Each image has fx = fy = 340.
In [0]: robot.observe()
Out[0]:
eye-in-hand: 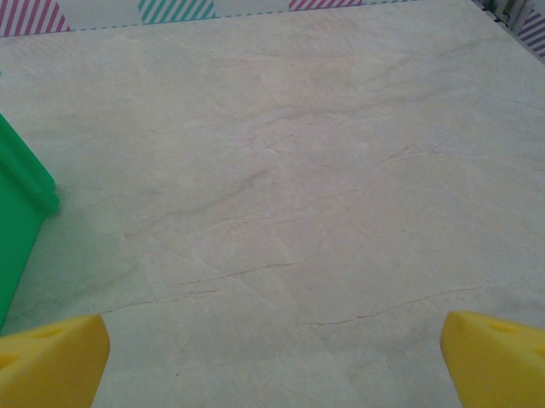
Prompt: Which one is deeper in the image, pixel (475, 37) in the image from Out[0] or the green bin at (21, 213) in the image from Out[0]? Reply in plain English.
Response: Pixel (475, 37) in the image from Out[0] is the farther one.

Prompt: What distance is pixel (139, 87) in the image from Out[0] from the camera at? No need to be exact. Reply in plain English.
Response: Somewhere near 290 mm.

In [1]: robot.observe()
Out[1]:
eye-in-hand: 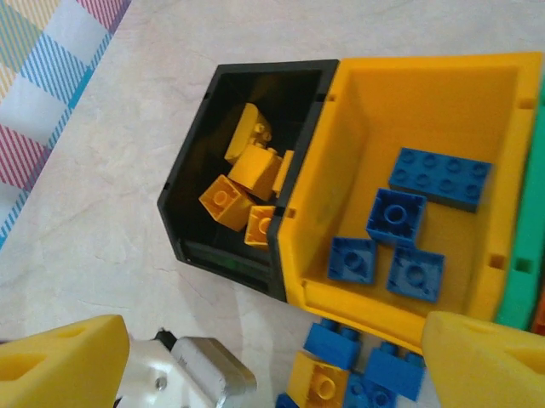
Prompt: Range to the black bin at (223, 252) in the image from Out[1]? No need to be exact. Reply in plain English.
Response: 272 mm from the camera.

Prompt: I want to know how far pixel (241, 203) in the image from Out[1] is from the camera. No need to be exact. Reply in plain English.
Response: Around 293 mm.

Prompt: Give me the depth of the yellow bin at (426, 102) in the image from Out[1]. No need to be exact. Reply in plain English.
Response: That's 237 mm.

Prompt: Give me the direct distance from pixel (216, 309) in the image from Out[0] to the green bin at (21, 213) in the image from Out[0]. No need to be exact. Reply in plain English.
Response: approx 119 mm

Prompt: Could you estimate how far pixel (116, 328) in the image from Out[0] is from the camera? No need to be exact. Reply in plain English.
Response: I'd say 158 mm.

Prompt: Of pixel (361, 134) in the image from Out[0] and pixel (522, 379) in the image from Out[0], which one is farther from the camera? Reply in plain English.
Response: Pixel (361, 134) in the image from Out[0] is farther.

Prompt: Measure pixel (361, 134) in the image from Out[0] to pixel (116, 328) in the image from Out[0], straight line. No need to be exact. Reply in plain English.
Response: Looks like 192 mm.

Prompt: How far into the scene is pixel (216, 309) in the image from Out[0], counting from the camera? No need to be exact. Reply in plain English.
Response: Around 161 mm.

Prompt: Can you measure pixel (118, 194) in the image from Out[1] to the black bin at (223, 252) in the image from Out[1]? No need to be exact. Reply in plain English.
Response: I get 235 mm.

